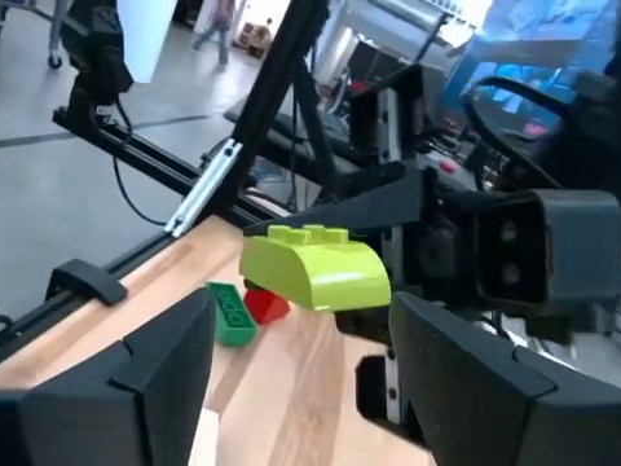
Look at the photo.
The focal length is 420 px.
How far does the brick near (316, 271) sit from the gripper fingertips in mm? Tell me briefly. The fingertips are 28 millimetres from the brick near (316, 271).
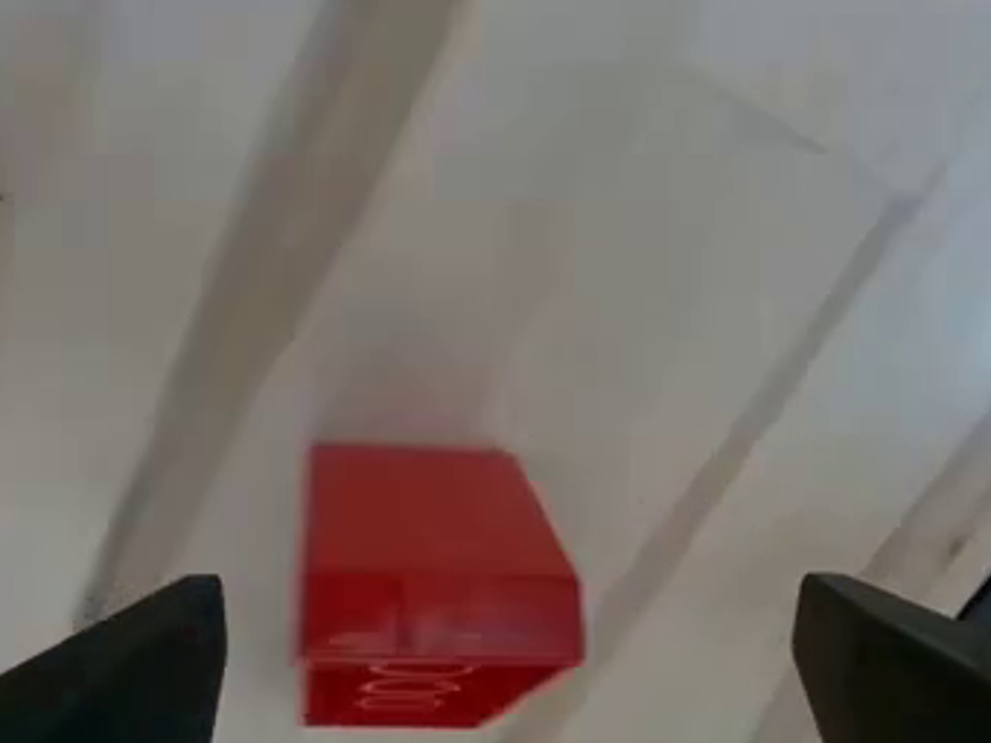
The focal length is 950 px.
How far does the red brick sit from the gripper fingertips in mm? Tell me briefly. The fingertips are 12 millimetres from the red brick.
